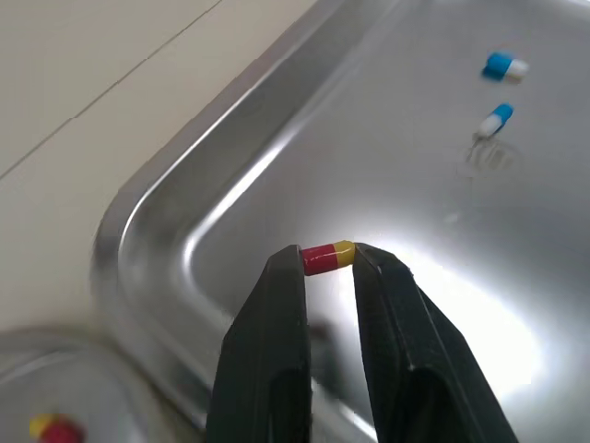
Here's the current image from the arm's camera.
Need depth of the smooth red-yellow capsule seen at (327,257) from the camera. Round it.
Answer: 10 centimeters
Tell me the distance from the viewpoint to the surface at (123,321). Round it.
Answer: 12 centimeters
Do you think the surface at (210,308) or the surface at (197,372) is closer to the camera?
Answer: The surface at (197,372)
